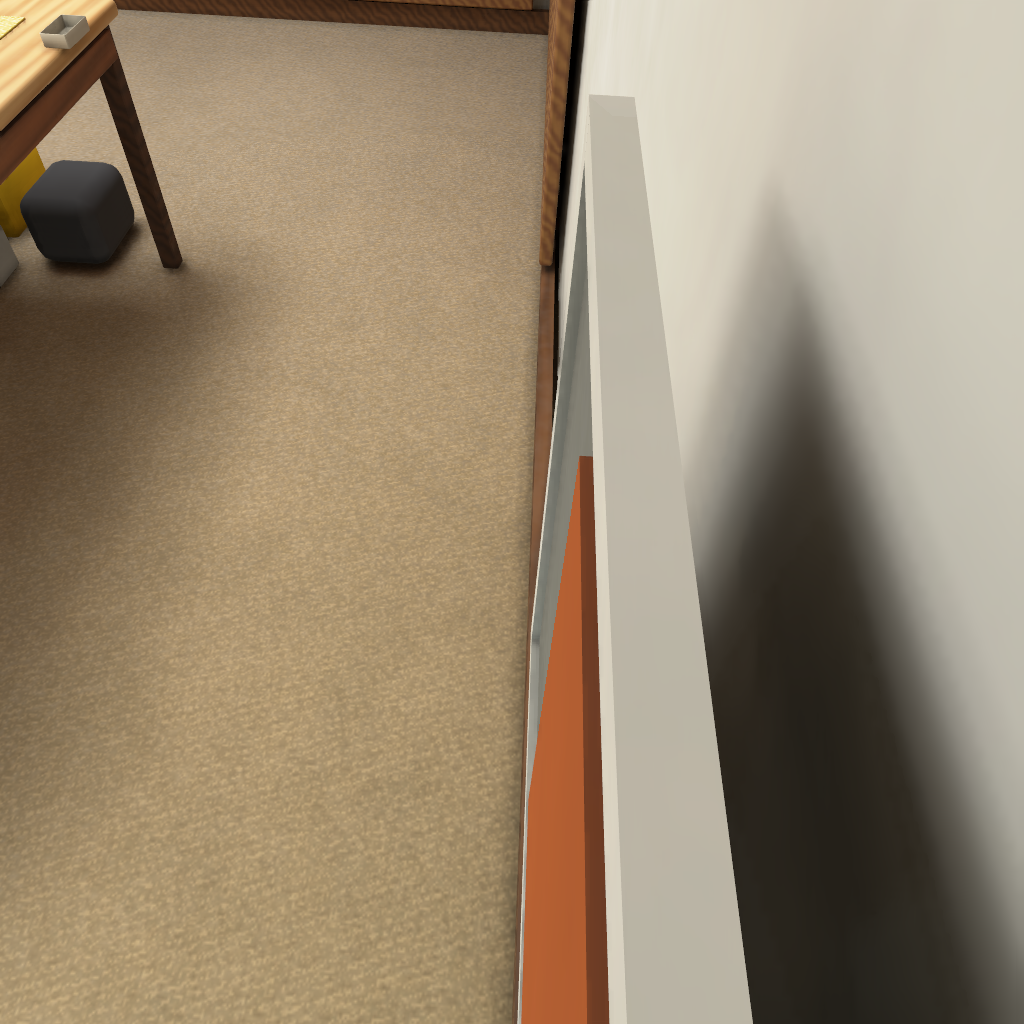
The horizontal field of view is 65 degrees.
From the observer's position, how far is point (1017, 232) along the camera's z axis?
0.580 feet

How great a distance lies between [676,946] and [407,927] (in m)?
1.391

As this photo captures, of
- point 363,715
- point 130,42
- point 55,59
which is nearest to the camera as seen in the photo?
point 363,715

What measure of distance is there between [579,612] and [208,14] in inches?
185.93

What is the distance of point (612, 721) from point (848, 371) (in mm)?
173

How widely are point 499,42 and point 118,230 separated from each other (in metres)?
2.242

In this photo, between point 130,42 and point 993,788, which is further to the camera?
point 130,42

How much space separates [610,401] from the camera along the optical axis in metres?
0.197

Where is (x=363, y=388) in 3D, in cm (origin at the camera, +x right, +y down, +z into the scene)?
(-41.2, -34.3, 220.7)

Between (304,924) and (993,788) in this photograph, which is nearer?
(993,788)

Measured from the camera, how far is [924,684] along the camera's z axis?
204 mm

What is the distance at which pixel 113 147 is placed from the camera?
119.43 inches

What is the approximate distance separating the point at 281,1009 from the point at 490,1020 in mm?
331

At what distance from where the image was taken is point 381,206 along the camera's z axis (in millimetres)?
2833

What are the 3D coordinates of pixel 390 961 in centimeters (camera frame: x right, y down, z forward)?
(-20.0, 73.9, 130.7)

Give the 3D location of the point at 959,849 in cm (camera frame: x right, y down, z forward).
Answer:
(10.4, 7.9, 18.5)

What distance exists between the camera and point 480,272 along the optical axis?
2592mm

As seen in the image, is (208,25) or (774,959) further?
(208,25)

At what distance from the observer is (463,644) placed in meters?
1.696

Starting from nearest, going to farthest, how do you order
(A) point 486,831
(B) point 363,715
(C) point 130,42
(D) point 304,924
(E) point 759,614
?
(E) point 759,614 → (D) point 304,924 → (A) point 486,831 → (B) point 363,715 → (C) point 130,42

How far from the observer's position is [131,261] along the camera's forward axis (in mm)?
2555

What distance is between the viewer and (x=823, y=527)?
0.907ft

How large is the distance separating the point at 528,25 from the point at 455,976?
161.24 inches
